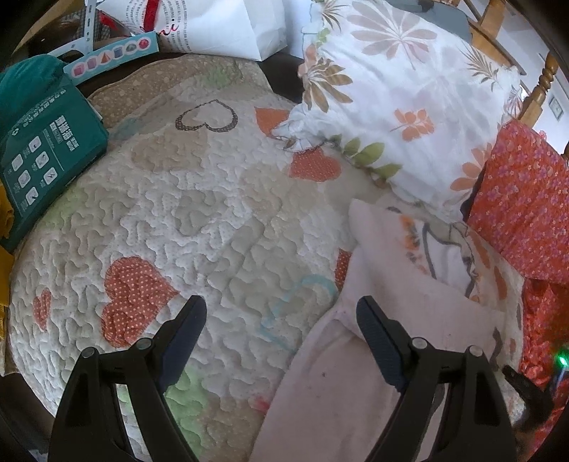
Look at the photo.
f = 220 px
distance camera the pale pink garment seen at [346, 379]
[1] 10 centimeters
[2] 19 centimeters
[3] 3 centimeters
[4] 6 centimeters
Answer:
2
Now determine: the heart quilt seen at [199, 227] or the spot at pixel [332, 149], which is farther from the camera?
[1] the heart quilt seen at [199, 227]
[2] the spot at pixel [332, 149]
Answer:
2
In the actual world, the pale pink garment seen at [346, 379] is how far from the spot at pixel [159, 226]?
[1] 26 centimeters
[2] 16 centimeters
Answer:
1
